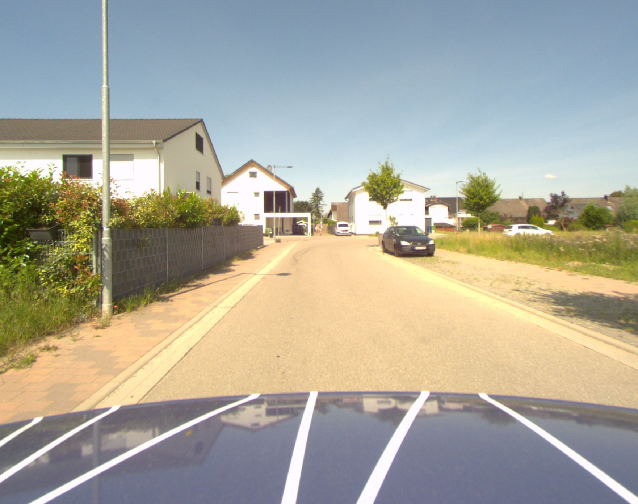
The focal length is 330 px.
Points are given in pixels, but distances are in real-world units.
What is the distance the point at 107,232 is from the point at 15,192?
179 centimetres

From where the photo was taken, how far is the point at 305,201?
78.0 metres

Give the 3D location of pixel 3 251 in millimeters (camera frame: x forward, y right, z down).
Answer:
(5181, -5024, -11)

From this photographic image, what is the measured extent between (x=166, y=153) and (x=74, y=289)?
14271 millimetres

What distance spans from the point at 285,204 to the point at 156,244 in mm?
39265

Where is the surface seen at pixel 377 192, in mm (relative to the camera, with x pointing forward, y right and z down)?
(20900, 3688, -3836)

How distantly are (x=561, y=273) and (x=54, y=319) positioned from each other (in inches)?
484

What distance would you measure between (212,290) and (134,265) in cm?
218

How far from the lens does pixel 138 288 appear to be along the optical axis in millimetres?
6833

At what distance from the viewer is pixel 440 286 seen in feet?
29.3

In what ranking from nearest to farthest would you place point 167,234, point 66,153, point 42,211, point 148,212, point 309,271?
point 42,211
point 148,212
point 167,234
point 309,271
point 66,153

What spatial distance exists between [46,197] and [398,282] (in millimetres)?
8176

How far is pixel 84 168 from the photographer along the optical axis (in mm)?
20081

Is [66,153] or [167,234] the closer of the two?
[167,234]

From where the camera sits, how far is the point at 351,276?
10.7 meters

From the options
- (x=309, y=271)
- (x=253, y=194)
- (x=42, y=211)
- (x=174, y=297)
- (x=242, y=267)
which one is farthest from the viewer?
(x=253, y=194)

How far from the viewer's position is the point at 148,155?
1704 centimetres

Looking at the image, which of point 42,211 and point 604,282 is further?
point 604,282

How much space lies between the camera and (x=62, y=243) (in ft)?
17.7

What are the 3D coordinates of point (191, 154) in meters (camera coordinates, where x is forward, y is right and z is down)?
(21.41, -8.53, -6.54)

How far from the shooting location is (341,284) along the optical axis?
941 centimetres

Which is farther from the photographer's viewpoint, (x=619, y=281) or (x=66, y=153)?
(x=66, y=153)

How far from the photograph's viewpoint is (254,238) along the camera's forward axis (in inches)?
757
